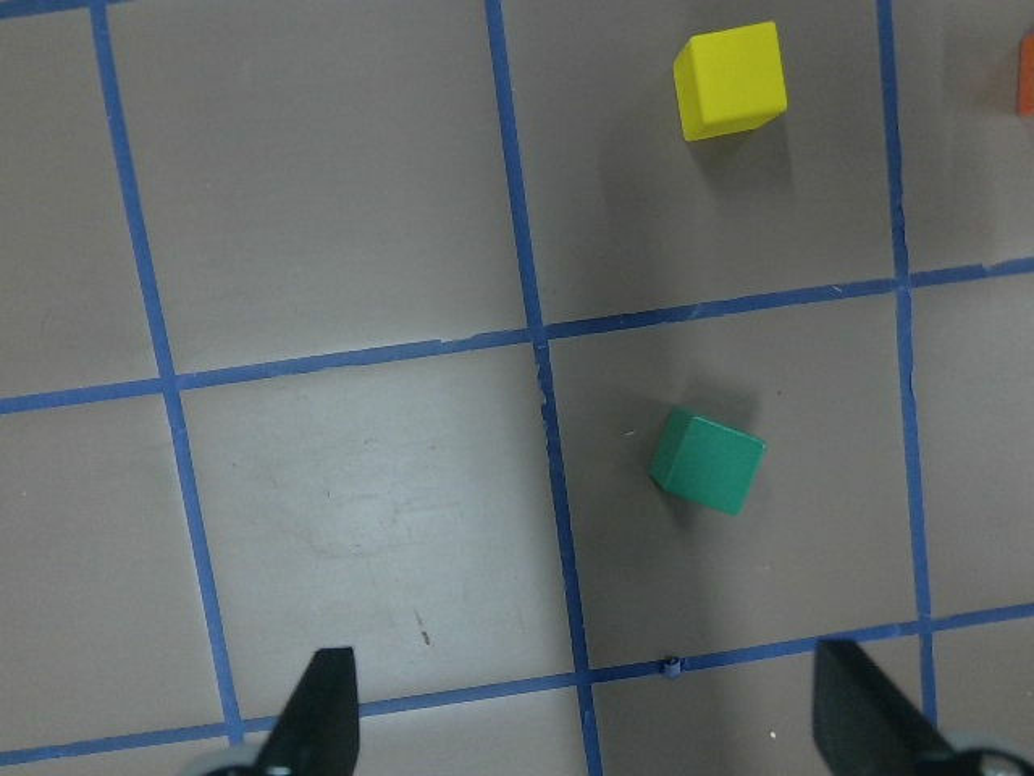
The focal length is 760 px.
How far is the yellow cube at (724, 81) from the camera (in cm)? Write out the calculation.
True span ≈ 6.1 cm
Edges: (677, 91), (783, 70)
Apparent span = √((783 − 677)² + (91 − 70)²) = 108 px
Distance from the camera = focal length × true span / apparent span = 760 × 6.1 / 108 = 42.9 cm
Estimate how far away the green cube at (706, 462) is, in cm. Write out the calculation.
True span ≈ 5.8 cm
Edges: (661, 444), (752, 480)
Apparent span = √((752 − 661)² + (480 − 444)²) = 98 px
Distance from the camera = focal length × true span / apparent span = 760 × 5.8 / 98 = 45.0 cm
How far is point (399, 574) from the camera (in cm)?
50.4
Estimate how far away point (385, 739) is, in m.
0.521
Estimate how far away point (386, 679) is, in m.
0.515
